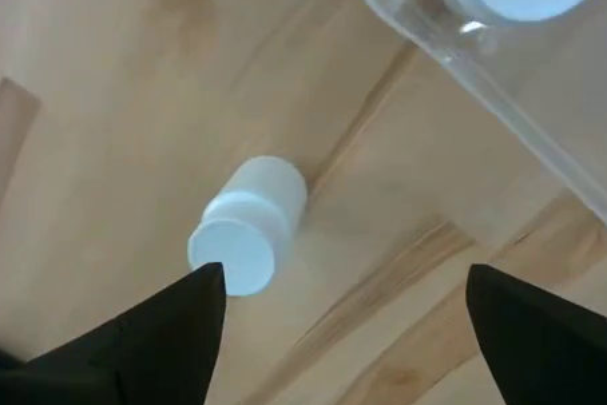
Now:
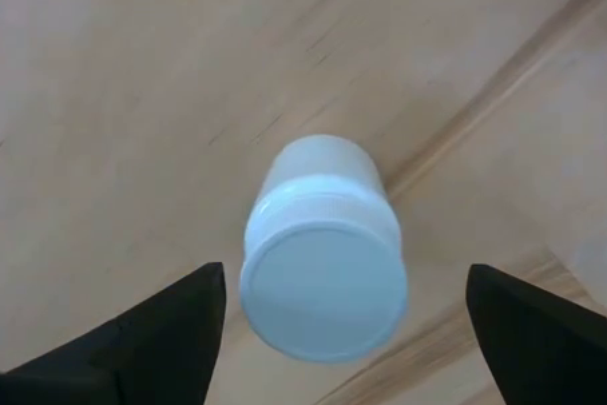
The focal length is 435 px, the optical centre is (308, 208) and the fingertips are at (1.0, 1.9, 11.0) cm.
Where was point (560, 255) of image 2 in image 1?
[450, 216]
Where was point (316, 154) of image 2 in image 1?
[249, 173]
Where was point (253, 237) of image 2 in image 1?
[202, 222]
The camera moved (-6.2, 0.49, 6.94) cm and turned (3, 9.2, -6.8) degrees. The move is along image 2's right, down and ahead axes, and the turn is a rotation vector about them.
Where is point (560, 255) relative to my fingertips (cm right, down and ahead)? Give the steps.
In image 1: (450, 216)
Lens distortion: small
Corrected for the turn = (450, 216) rotated by (-3, -9.2, 6.8) degrees = (373, 250)
Disparity in x = 373 - 560 = -187 px
Pixels from centre = 373 - 308 = 65 px
Depth = (focal length * move right - pixels from centre * move ahead) / disparity = (435 * (-6.2) - 65 * 6.94) / (-187) = (-2697 - 451.1) / (-187) = -3148.1 / (-187) = 16.8 cm
Right of the camera ~ 9.9 cm
Down from the camera ~ 1.9 cm
Offset = (right, down, depth) - fingertips = (9.9, 1.9, 16.8) - (1.0, 1.9, 11.0) = (8.9, 0.0, 5.8) cm
If I closed now, would that point be between the fingertips? no
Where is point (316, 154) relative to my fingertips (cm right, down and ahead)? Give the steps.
In image 1: (249, 173)
Lens distortion: small
Corrected for the turn = (249, 173) rotated by (-3, -9.2, 6.8) degrees = (180, 184)
Disparity in x = 180 - 316 = -136 px
Pixels from centre = 180 - 308 = -128 px
Depth = (focal length * move right - pixels from centre * move ahead) / disparity = (435 * (-6.2) - (-128) * 6.94) / (-136) = (-2697 - (-888.32)) / (-136) = -1808.68 / (-136) = 13.3 cm
Right of the camera = (x - centre x) * depth / focal length = (316 - 308) * 13.3 / 435 = 0.2 cm
Down from the camera = (y - centre y) * depth / focal length = (154 - 208) * 13.3 / 435 = -1.7 cm
Offset = (right, down, depth) - fingertips = (0.2, -1.7, 13.3) - (1.0, 1.9, 11.0) = (-0.8, -3.6, 2.3) cm
If I closed now, would that point be between the fingertips? no
